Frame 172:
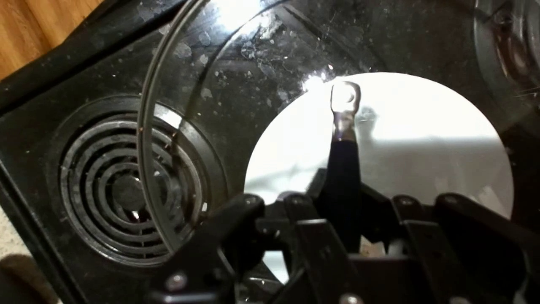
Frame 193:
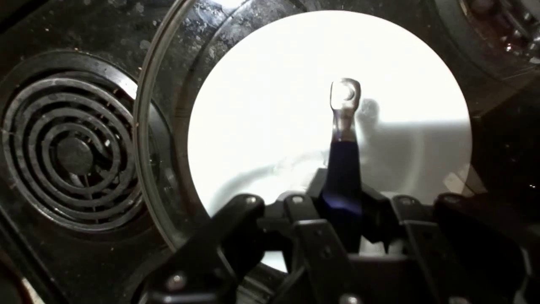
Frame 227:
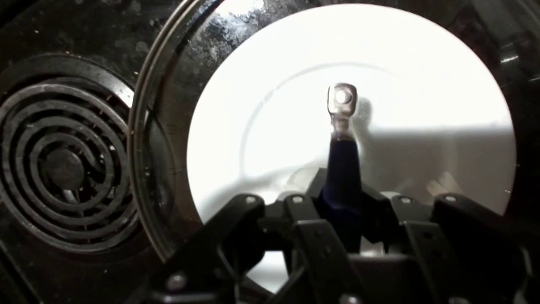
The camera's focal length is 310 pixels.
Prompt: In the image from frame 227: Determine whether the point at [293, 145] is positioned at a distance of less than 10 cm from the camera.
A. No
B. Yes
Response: A. No

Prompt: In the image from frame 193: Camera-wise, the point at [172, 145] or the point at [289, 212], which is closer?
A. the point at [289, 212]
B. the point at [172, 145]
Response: A. the point at [289, 212]

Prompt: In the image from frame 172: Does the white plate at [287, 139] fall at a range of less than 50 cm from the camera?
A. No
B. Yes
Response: B. Yes

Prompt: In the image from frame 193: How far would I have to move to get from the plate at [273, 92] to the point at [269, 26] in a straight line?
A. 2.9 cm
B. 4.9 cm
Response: B. 4.9 cm

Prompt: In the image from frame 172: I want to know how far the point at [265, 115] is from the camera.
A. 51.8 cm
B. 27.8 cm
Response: B. 27.8 cm

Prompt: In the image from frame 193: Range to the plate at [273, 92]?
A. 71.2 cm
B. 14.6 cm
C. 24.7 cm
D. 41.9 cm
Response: C. 24.7 cm

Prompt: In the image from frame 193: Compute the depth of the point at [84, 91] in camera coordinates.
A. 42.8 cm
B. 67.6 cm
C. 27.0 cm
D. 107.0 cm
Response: C. 27.0 cm

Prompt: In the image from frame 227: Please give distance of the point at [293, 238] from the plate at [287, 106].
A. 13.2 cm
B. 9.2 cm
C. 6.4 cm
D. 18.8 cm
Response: A. 13.2 cm

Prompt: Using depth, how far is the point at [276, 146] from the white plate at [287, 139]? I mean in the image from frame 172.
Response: 1.1 cm

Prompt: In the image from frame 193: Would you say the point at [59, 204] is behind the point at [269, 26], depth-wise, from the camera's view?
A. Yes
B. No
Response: A. Yes

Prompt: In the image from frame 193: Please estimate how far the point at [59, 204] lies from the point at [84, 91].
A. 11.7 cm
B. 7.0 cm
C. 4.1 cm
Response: A. 11.7 cm

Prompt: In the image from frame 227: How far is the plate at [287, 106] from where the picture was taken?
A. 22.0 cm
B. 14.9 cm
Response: A. 22.0 cm

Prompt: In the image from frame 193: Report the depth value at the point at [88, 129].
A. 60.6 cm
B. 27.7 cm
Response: B. 27.7 cm

